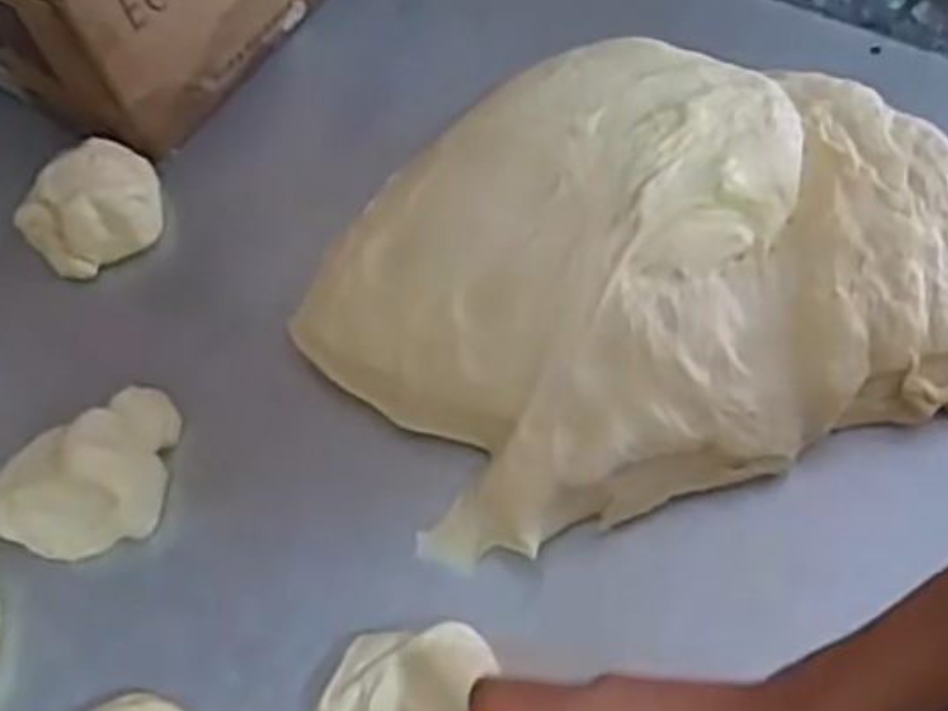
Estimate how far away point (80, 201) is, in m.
0.73
